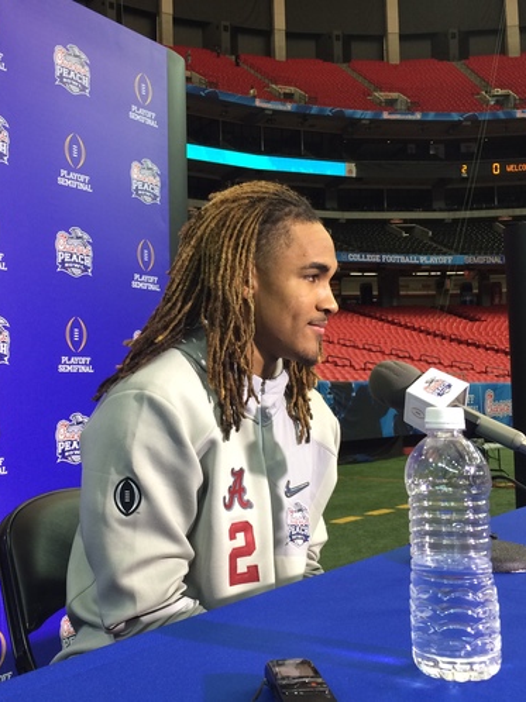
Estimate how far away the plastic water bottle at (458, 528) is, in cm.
97.1
